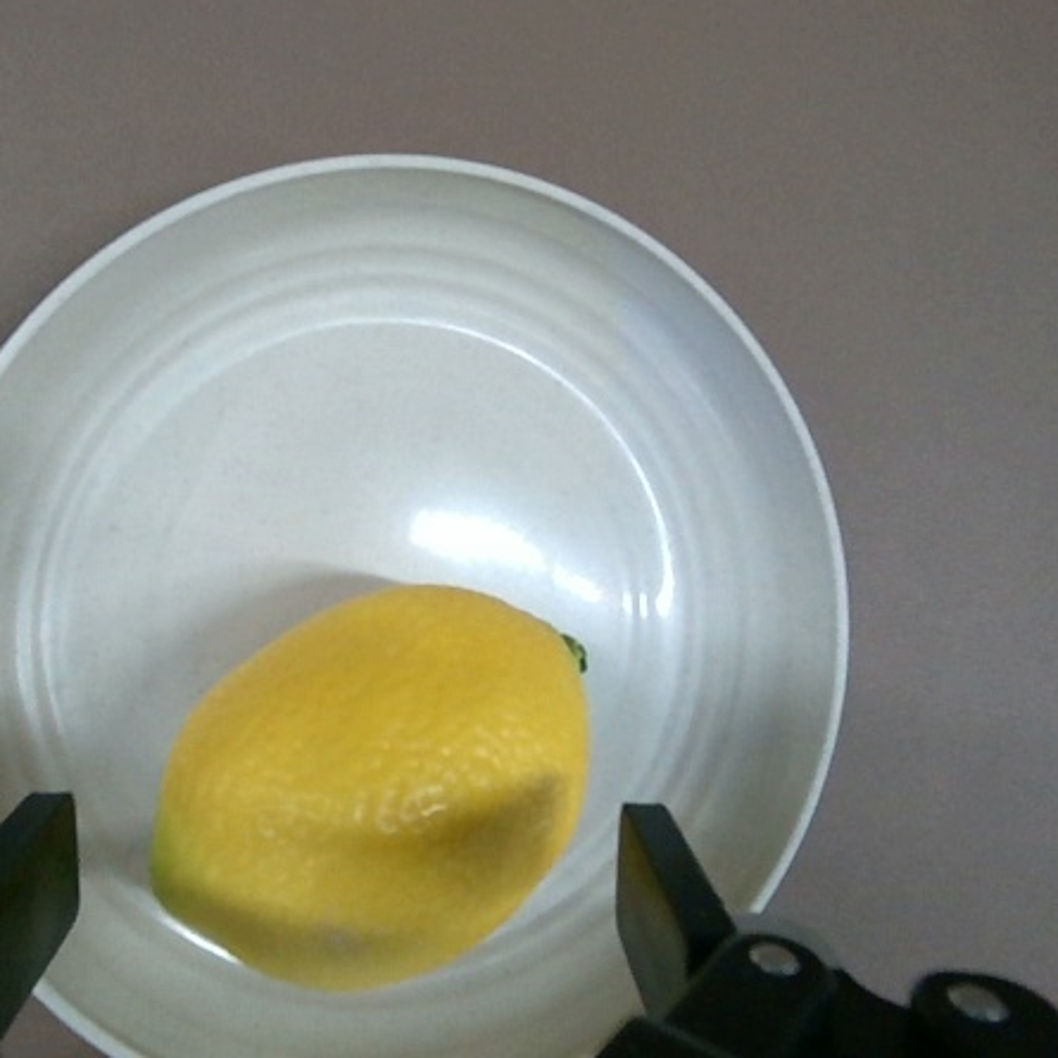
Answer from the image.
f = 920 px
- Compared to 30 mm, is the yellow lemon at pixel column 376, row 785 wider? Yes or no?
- Yes.
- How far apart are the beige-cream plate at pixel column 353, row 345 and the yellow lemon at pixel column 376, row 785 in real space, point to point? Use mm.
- About 98 mm.
